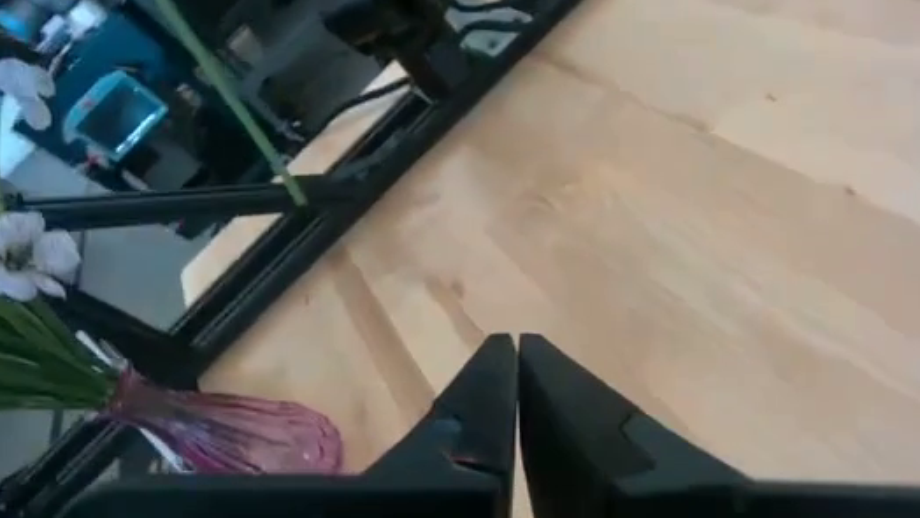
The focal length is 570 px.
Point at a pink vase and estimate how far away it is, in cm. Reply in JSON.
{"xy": [227, 434], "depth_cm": 32.0}
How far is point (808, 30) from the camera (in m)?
0.349
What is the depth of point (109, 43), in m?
2.026
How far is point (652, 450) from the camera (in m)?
0.063
